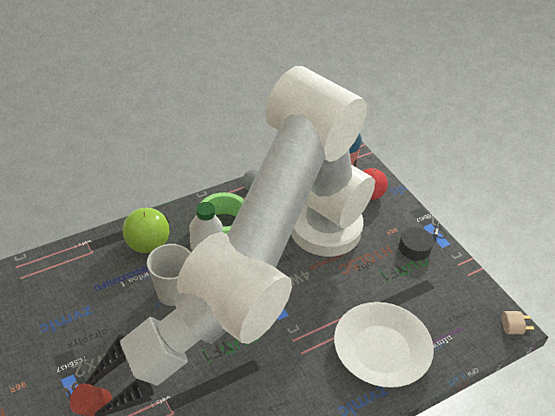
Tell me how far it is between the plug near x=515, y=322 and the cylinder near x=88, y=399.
roughly 0.687 m
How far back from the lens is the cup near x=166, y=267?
Somewhere near 1.187 m.
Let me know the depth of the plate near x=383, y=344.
Around 1.147 m.
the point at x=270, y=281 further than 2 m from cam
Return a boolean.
False
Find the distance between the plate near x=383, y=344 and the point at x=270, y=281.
My estimate is 0.356 m.
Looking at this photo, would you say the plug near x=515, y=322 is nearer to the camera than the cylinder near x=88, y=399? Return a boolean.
False
